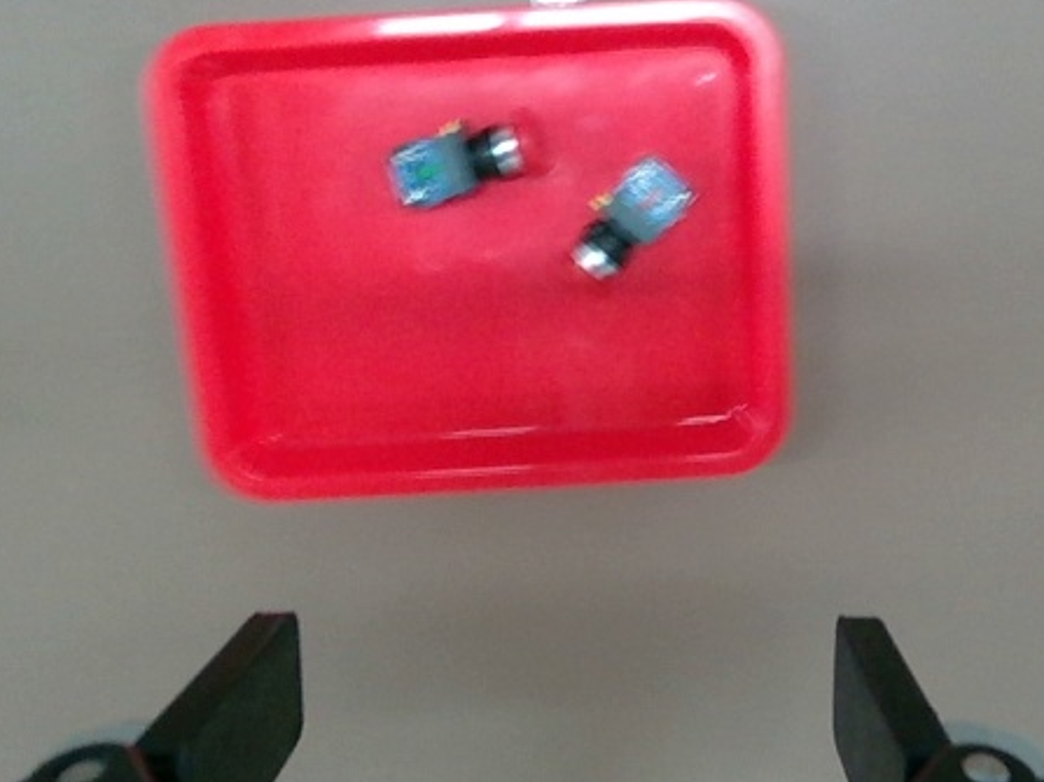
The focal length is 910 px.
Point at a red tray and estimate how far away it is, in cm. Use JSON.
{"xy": [297, 353], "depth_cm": 52.6}
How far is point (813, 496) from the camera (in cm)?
55.3
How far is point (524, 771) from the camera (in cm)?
58.8
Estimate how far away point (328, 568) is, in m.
0.56
